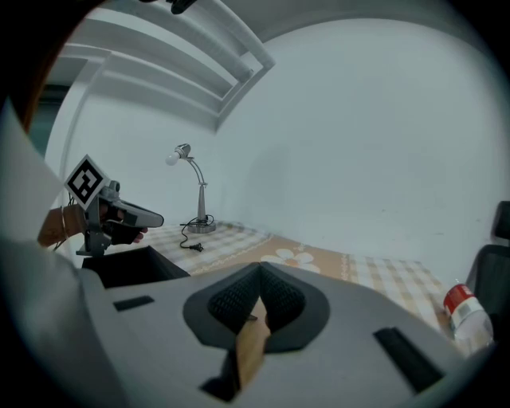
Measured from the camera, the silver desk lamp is 57 centimetres away.
